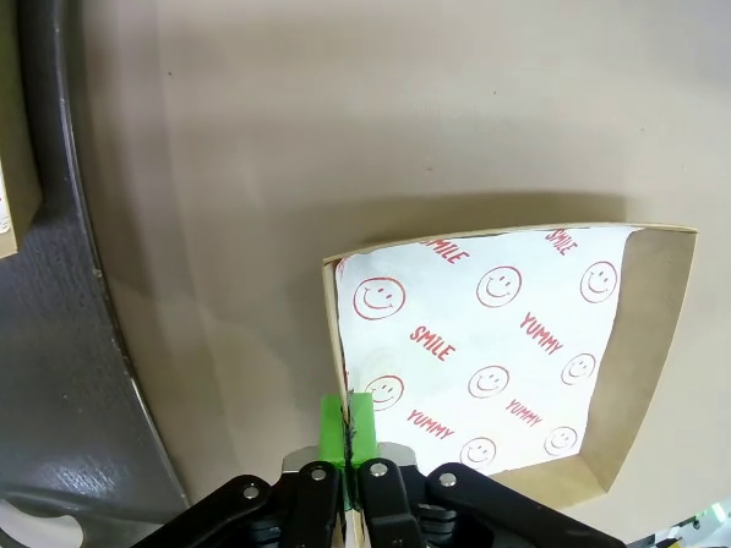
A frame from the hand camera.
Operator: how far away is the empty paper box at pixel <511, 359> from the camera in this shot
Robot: 17.4cm
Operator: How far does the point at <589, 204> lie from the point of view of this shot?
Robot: 14.8cm
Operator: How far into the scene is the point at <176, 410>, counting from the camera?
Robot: 17.3cm
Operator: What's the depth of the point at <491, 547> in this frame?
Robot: 8.0cm
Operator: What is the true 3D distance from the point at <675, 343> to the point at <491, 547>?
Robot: 16.4cm
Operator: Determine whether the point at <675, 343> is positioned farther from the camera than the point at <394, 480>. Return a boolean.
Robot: true
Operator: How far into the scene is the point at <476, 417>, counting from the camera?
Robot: 18.6cm
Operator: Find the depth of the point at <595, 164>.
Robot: 14.2cm
